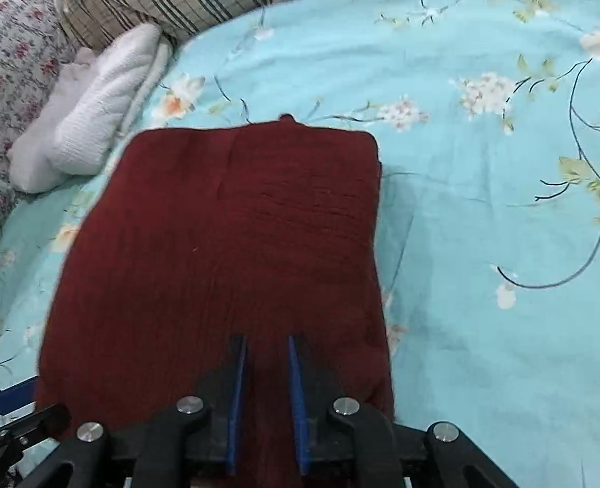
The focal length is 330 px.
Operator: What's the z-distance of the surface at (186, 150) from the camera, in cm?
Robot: It's roughly 23.9 cm from the lens.
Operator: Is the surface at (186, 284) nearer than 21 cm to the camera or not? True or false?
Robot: True
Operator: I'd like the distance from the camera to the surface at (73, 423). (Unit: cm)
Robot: Its depth is about 13.7 cm.
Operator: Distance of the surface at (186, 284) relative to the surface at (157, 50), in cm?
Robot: 55.4 cm or so.
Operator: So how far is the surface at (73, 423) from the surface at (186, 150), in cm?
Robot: Around 21.2 cm.
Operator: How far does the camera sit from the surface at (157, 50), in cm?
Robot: Roughly 49.4 cm from the viewpoint.
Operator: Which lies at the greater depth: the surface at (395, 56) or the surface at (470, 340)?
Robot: That's the surface at (395, 56).
